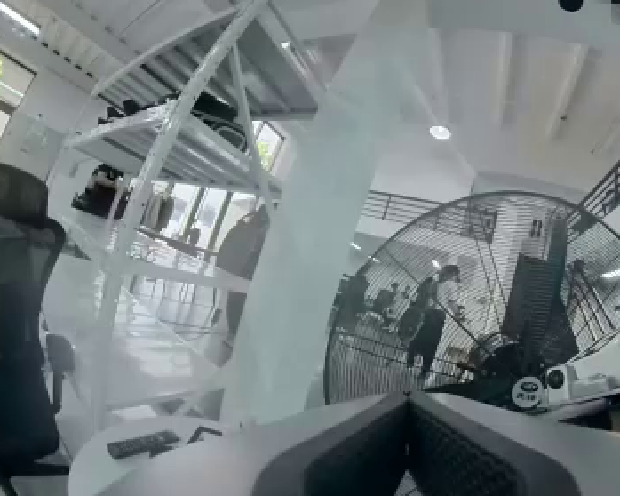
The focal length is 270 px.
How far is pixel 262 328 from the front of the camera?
3.053ft

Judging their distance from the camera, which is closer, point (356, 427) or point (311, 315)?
point (356, 427)

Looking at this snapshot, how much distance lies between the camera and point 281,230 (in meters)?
0.98

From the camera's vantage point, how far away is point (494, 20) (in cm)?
96.0

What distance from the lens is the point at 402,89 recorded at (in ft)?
3.60

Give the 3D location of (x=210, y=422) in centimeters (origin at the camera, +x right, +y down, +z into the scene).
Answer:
(-30.1, 46.6, 68.7)

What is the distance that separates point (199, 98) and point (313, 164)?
0.53 m

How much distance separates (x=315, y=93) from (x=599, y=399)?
1.29 metres

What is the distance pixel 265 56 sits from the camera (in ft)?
3.22

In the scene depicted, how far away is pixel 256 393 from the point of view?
890 millimetres

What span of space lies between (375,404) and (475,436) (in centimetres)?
4.0

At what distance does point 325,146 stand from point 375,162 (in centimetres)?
23.5

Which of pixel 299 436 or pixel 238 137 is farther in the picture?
pixel 238 137

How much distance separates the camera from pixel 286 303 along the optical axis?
2.975 ft

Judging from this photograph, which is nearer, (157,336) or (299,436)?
(299,436)

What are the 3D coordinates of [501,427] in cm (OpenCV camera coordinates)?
(5.5, 5.7, 5.8)

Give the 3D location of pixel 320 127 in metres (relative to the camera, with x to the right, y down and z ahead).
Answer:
(0.024, -0.470, 1.021)

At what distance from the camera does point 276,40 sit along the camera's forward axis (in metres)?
0.88

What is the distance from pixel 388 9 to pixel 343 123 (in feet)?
2.53

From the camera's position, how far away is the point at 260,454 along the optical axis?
64mm

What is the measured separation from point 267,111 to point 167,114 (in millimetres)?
850

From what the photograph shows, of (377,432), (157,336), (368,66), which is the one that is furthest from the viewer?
(157,336)

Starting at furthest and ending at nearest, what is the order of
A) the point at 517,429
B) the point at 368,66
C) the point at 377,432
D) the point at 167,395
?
the point at 368,66 > the point at 167,395 > the point at 377,432 > the point at 517,429
